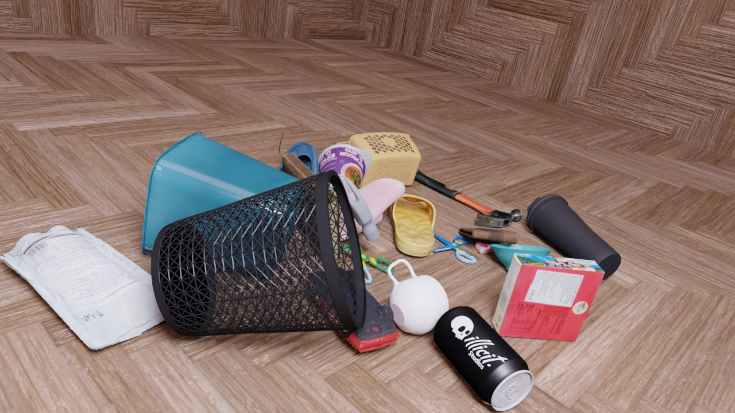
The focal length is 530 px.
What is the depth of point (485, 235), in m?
1.125
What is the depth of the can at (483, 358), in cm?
76.1
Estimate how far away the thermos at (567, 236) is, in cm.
116.6
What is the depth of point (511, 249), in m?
1.040
